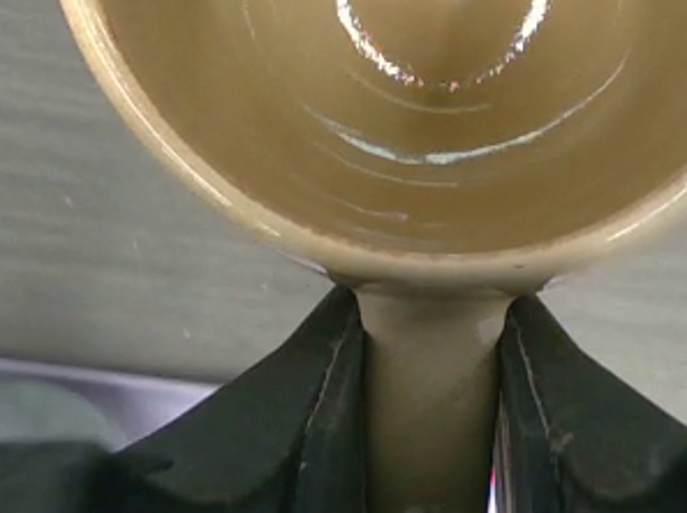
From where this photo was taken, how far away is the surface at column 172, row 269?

34.6cm, roughly.

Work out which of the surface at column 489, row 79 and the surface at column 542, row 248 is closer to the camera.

Closer: the surface at column 542, row 248

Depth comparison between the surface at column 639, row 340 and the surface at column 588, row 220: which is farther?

The farther one is the surface at column 639, row 340.

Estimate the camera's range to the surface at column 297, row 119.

The surface at column 297, row 119 sits about 14.9cm away.

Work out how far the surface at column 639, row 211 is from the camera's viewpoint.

Close to 10.1cm.

